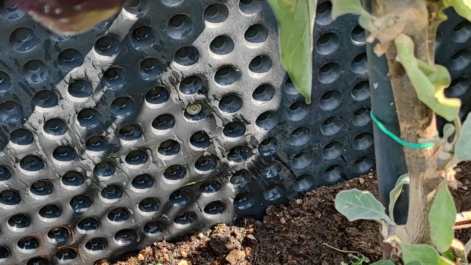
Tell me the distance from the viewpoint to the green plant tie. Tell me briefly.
Estimated at 0.744 meters.
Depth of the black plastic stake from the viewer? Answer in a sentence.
It's roughly 0.810 meters from the lens.
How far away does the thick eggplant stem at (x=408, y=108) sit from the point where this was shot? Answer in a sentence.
That's 0.711 meters.
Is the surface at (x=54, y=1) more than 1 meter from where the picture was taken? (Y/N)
N
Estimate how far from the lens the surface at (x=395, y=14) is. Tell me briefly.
Depth: 0.634 meters.
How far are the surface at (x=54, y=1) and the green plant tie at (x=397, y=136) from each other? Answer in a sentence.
My estimate is 0.319 meters.
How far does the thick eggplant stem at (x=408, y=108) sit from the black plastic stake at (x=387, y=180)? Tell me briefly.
Straight line: 0.110 meters.
